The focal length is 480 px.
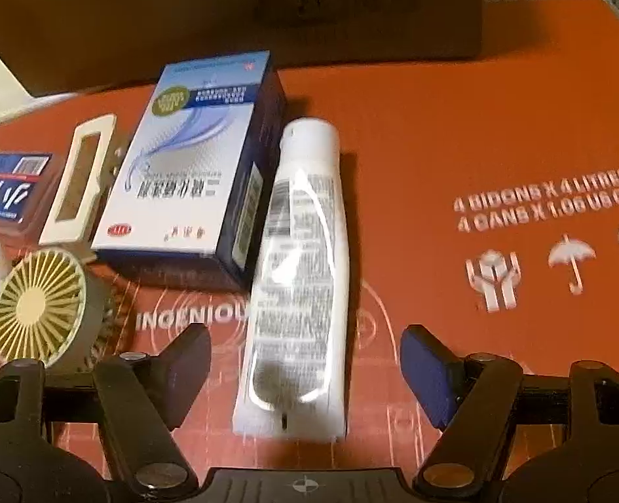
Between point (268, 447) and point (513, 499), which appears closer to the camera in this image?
point (513, 499)

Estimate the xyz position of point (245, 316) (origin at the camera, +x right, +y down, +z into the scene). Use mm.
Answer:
(-29, 29, 217)

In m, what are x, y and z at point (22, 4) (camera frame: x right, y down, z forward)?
(-0.187, -0.157, 0.248)

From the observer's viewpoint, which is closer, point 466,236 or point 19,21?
point 466,236

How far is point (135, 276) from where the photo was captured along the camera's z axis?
22.5 centimetres

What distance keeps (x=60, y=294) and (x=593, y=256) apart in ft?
0.779

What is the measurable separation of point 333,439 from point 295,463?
18mm

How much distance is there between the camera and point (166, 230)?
19.8 centimetres

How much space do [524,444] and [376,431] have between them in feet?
0.190

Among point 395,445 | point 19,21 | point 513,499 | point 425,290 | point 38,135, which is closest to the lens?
point 513,499

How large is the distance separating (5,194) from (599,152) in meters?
0.331

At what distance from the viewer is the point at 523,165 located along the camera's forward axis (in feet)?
0.720

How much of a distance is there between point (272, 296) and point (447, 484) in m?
0.152

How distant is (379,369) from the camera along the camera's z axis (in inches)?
7.55

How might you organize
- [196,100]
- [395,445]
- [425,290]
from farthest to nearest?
[196,100] > [425,290] > [395,445]

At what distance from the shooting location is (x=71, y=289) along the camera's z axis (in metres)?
0.202

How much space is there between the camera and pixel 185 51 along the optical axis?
0.928ft

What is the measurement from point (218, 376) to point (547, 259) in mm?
151

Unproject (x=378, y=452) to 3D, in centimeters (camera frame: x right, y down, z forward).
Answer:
(2.7, 7.8, 17.6)

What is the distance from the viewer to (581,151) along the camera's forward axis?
214 millimetres

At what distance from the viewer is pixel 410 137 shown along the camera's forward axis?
242 millimetres

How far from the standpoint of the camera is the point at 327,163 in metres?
0.217

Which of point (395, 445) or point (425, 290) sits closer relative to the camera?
point (395, 445)
